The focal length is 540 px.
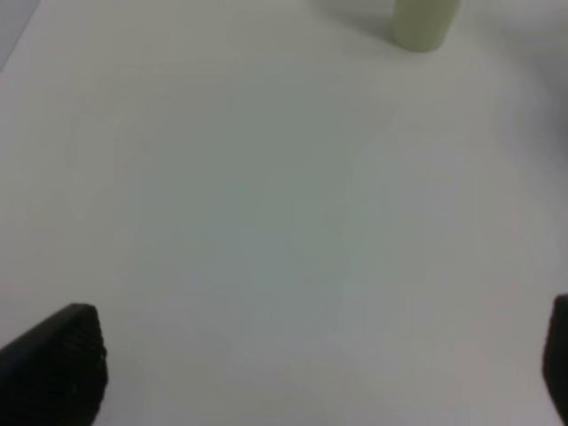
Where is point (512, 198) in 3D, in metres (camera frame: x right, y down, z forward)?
(0.159, -0.008, 0.377)

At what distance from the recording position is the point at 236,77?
0.458 meters

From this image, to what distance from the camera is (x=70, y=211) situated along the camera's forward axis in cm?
36.1

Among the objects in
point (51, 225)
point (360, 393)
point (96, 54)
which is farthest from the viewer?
point (96, 54)

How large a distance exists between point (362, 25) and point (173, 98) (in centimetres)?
19.8

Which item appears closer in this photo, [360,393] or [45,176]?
[360,393]

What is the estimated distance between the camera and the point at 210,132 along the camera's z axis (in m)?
0.413

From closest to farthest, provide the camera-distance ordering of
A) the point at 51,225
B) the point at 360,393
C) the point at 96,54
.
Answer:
1. the point at 360,393
2. the point at 51,225
3. the point at 96,54

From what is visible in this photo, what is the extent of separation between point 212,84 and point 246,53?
0.169ft

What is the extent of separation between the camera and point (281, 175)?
386 mm

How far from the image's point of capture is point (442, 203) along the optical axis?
14.68 inches

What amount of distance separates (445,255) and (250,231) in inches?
4.95

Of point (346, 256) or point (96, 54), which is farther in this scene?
point (96, 54)

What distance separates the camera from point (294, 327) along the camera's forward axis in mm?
311

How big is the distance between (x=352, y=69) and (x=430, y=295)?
0.225 meters

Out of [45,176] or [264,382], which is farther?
[45,176]

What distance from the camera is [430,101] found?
44.3cm

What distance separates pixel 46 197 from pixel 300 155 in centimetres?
17.9

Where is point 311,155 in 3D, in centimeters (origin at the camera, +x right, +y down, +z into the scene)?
(2.1, -4.0, 40.0)

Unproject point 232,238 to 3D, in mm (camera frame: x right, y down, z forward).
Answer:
(-33, 18, 350)

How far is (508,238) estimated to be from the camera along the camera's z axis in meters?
0.355

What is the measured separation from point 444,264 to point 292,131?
153 millimetres

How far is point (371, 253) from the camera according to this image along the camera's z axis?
1.131 ft
